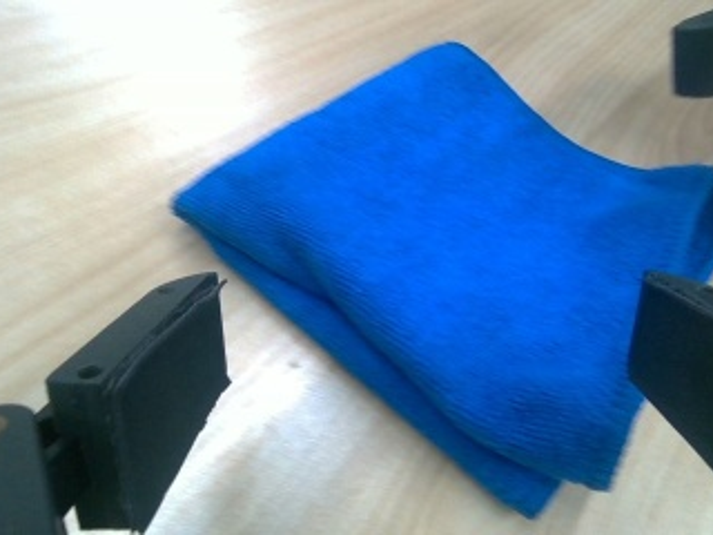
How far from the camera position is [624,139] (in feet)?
0.786

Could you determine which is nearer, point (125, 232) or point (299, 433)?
point (299, 433)

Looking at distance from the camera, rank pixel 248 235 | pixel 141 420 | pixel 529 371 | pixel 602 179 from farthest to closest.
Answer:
pixel 602 179, pixel 248 235, pixel 529 371, pixel 141 420

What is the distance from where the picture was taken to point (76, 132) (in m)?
0.189

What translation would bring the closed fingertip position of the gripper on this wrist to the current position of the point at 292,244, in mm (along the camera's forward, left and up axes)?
(33, 33, 13)

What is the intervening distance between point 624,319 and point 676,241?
47 millimetres

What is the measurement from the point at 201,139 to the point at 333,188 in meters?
0.069

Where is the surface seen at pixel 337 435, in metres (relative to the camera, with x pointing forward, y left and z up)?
(0.138, 0.005, -0.048)

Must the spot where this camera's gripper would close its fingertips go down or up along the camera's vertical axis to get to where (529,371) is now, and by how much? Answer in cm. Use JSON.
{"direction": "down", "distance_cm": 2.2}

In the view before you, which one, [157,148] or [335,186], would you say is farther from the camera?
[157,148]

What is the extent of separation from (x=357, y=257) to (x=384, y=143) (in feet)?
0.191

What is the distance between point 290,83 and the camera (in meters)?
0.224

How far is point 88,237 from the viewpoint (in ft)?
0.535

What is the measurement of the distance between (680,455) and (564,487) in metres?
0.043

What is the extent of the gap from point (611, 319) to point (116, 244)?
0.523 feet

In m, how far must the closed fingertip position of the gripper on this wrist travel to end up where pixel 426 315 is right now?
0.027

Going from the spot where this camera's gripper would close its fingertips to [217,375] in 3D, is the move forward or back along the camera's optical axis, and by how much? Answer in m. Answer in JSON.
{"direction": "back", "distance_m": 0.021}

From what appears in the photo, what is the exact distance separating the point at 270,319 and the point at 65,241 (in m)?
0.073

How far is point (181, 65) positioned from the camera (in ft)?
0.724

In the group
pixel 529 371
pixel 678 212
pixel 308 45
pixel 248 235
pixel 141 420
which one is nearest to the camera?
pixel 141 420

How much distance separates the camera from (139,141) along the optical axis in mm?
191

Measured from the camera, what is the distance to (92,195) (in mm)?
173

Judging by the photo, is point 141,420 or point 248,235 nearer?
point 141,420

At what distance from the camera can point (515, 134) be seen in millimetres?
202

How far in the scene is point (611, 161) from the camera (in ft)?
0.661

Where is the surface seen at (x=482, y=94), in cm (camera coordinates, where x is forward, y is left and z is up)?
(20.7, -5.5, 7.5)

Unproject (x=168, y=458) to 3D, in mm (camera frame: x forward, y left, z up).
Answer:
(75, 29, -29)
